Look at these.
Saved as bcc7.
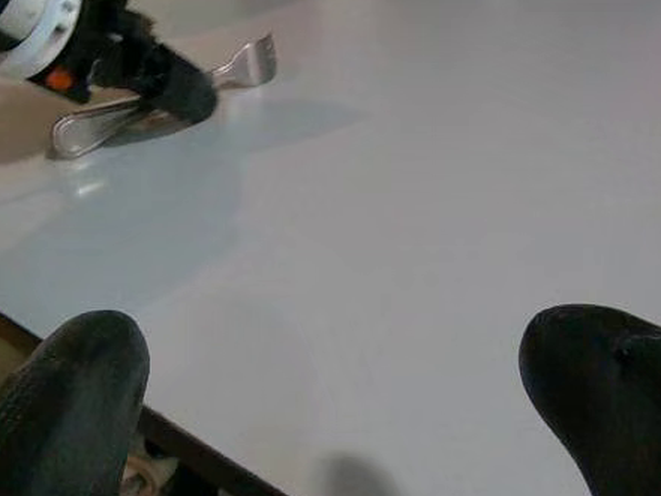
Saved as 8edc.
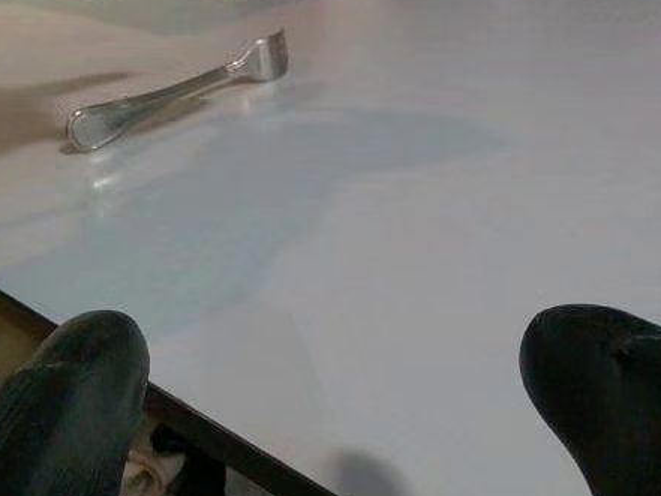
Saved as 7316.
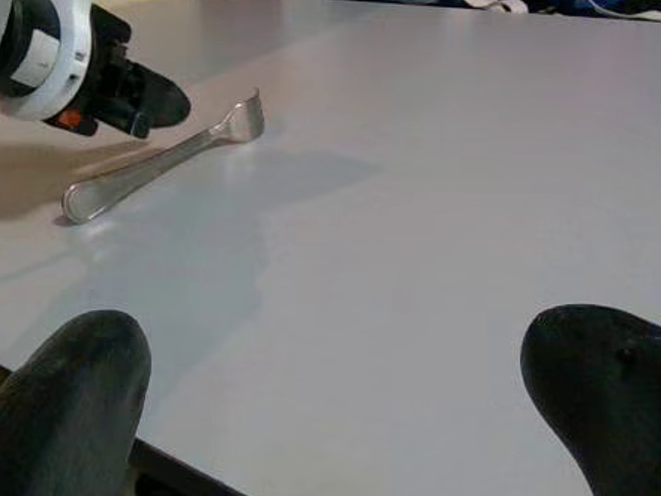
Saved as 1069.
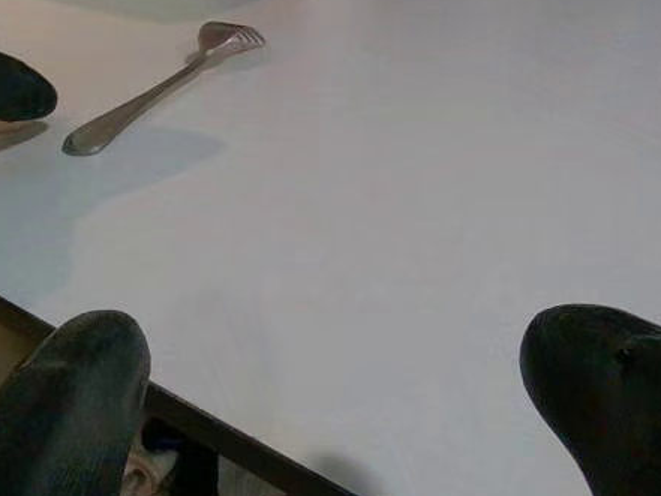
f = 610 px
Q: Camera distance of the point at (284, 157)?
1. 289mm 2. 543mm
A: 1
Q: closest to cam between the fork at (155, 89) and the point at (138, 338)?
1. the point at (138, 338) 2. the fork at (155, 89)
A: 1
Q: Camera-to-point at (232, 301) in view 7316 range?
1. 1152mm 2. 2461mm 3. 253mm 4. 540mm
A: 3
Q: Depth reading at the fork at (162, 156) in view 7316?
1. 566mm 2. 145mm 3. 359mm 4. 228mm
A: 3
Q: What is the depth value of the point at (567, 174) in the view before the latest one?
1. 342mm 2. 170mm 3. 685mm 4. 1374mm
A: 1
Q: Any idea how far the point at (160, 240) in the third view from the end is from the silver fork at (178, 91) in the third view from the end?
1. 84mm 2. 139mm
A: 2
